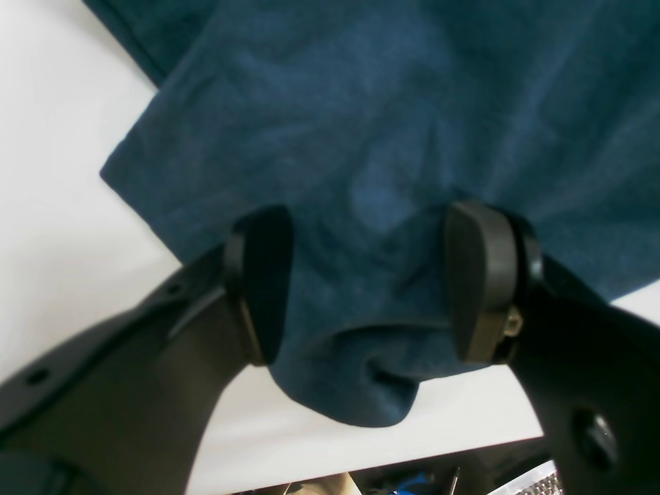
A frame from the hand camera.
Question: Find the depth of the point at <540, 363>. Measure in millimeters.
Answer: Around 76 mm.

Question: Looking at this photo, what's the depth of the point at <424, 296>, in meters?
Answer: 0.111 m or so.

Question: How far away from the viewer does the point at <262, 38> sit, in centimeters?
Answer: Somewhere near 11.2 cm.

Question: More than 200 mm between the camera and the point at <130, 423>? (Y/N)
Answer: N

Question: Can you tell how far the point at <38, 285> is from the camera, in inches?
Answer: That's 7.2 in.

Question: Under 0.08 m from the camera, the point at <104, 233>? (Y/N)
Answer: N

